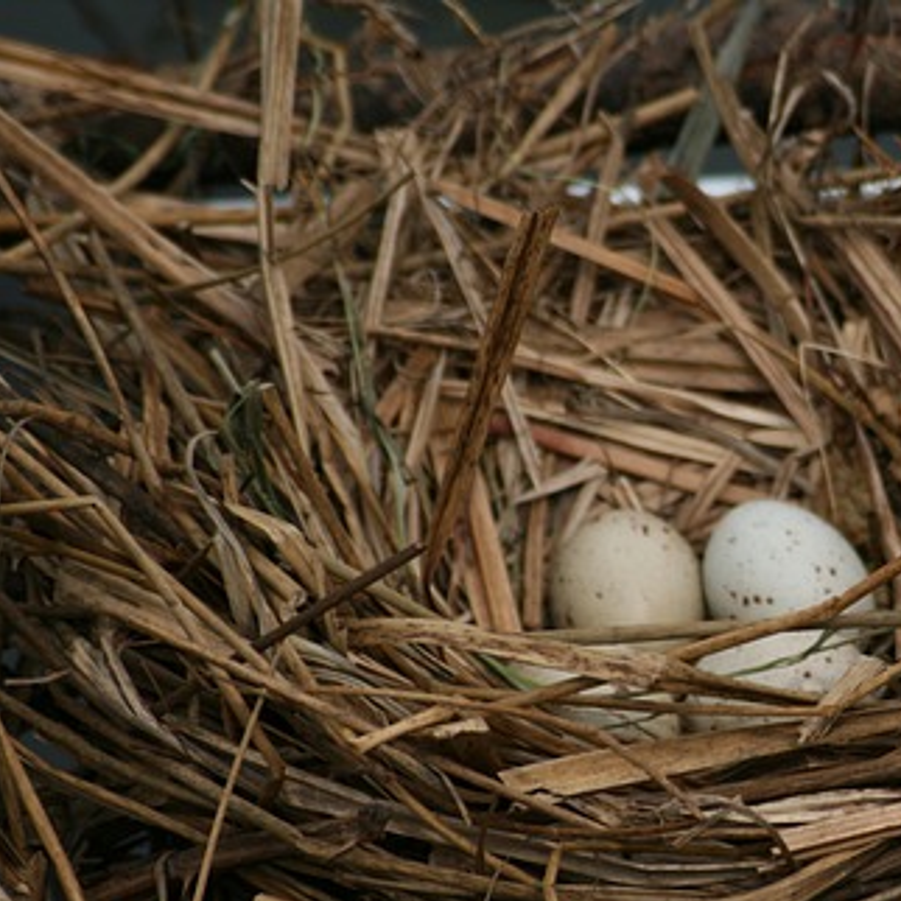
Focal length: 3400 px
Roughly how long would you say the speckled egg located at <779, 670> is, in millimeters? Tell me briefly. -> At its longest, the speckled egg located at <779, 670> measures roughly 48 mm.
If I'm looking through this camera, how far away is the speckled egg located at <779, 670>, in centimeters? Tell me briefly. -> In this image, the depth of the speckled egg located at <779, 670> is roughly 90.2 cm.
